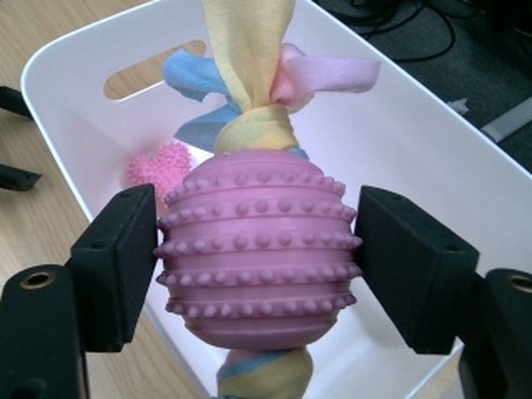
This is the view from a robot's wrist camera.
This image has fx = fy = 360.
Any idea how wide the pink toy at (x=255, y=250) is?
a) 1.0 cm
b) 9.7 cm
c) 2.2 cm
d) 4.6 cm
d
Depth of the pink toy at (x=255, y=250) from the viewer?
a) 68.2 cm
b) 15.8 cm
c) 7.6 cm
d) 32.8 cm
c
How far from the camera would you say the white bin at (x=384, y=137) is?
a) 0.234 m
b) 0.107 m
a
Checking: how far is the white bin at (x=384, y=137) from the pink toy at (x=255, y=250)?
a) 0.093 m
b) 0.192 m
b
